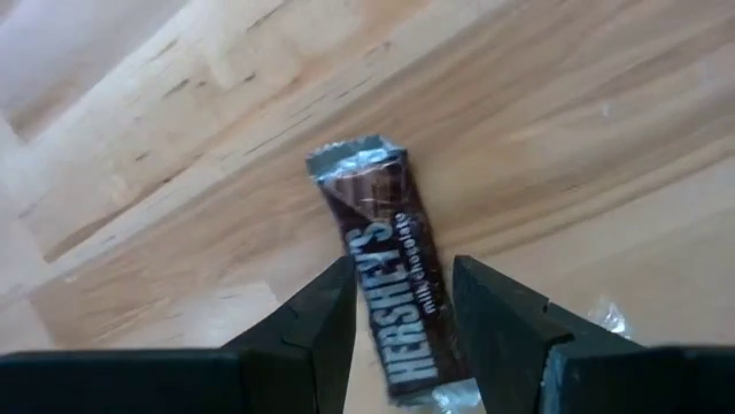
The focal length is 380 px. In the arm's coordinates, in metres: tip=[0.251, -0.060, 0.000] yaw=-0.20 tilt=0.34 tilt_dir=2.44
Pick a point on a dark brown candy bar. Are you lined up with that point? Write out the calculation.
Dark brown candy bar: pixel (391, 276)
Where the gripper would land: (417, 262)
Error right in the image ≈ -0.008 m
Error up in the image ≈ -0.005 m
Image right, in the arm's axes = (cos(yaw), sin(yaw)) = (cos(-0.20), sin(-0.20)) = (0.980, -0.199)
Image up, in the arm's axes = (-sin(yaw), cos(yaw)) = (0.199, 0.980)
Move = error right × image right + error up × image up = -0.008 × (0.980, -0.199) + (-0.005) × (0.199, 0.980) = (-0.009, -0.003) m
New position = tip + move = (0.251, -0.060) + (-0.009, -0.003) = (0.242, -0.063) m
Distance to move = √((-0.009)² + (-0.003)²) = 0.009 m
Lined up (within 0.02 m)? 0.009 < 0.02, so yes
